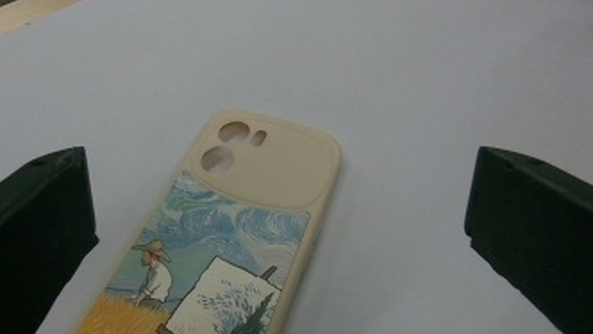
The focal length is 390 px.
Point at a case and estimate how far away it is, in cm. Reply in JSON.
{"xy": [245, 220], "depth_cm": 19.7}
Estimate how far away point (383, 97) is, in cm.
25.2
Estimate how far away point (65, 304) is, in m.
0.175
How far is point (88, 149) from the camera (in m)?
0.238
